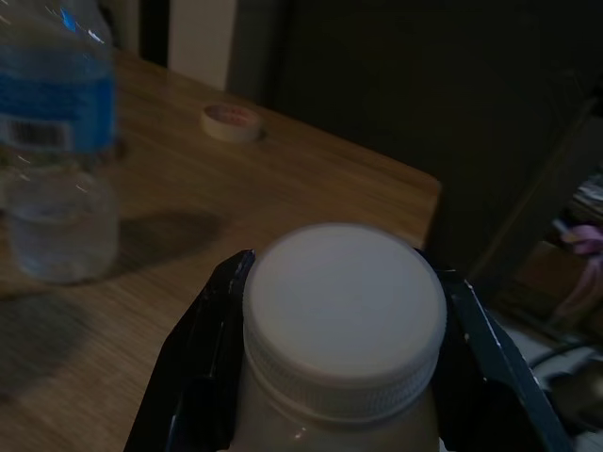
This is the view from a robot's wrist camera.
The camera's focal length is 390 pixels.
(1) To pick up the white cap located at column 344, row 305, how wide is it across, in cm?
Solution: 3.4
